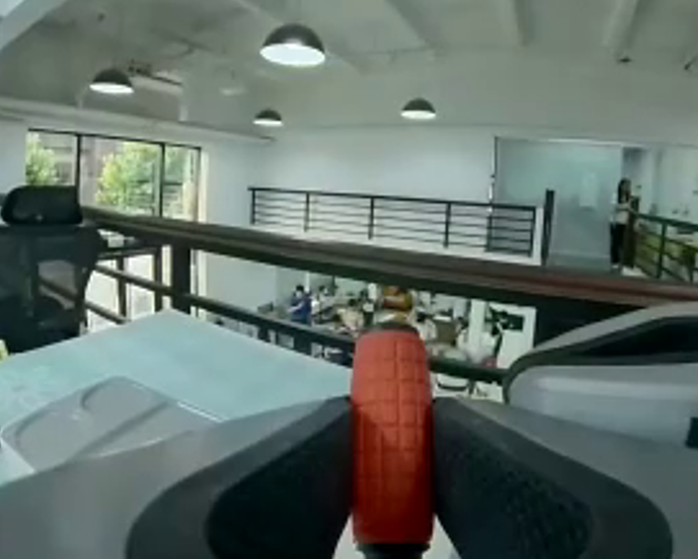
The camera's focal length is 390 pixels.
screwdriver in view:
Yes.
